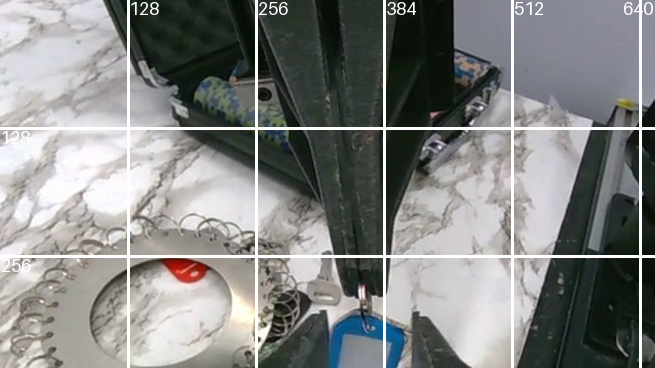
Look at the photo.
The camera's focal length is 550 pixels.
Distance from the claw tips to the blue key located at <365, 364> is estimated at 11 mm.
